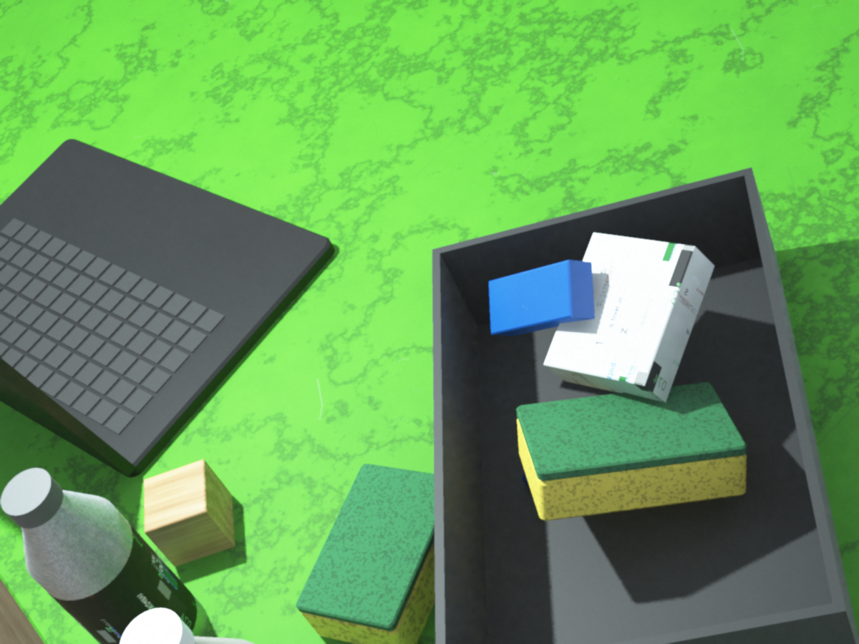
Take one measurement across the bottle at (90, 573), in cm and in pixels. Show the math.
True span ≈ 5.7 cm
Opposite edges: (58, 603), (137, 532)
Span in the image = √((137 - 58)² + (603 - 532)²) = 106 px
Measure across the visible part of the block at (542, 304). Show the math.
True span ≈ 3.5 cm
Opposite edges: (535, 269), (547, 328)
Span in the image = √((547 - 535)² + (328 - 269)²) = 60 px
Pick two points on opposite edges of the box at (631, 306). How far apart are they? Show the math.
True span ≈ 8.9 cm
Opposite edges: (602, 389), (655, 241)
Span in the image = √((655 - 602)² + (389 - 241)²) = 157 px
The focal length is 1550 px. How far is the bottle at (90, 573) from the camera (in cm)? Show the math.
Distance = focal length · true span / span in the image = 1550 · 5.7 / 106 = 83.3 cm
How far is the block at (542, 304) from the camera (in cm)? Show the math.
Distance = focal length · true span / span in the image = 1550 · 3.5 / 60 = 90.4 cm
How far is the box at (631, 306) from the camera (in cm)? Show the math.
Distance = focal length · true span / span in the image = 1550 · 8.9 / 157 = 87.9 cm
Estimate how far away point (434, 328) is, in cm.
91.6
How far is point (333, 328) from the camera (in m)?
1.056
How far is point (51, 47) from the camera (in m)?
1.418
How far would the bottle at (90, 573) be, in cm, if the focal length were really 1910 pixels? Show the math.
Distance = focal length · true span / span in the image = 1910 · 5.7 / 106 = 102.7 cm
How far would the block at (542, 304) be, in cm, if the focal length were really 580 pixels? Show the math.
Distance = focal length · true span / span in the image = 580 · 3.5 / 60 = 33.8 cm
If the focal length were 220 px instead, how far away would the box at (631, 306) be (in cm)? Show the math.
Distance = focal length · true span / span in the image = 220 · 8.9 / 157 = 12.5 cm
